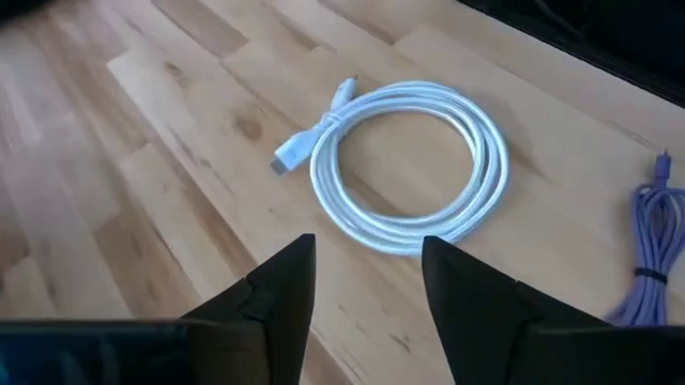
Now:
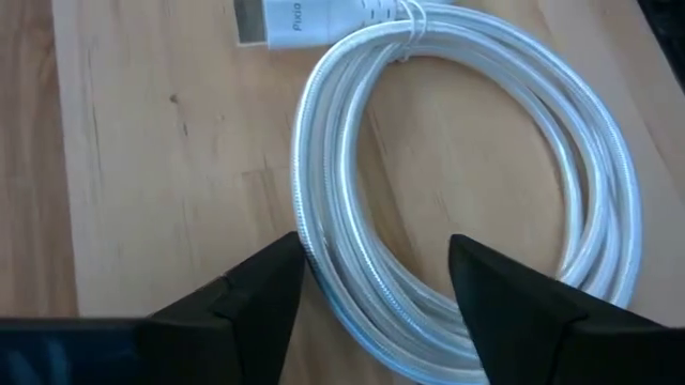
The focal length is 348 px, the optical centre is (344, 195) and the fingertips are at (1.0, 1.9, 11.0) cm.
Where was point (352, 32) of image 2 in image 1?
[316, 144]
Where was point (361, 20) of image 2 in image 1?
[316, 137]
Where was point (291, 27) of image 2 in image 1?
[293, 158]
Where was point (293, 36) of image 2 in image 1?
[296, 161]
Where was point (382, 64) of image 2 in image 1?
[336, 145]
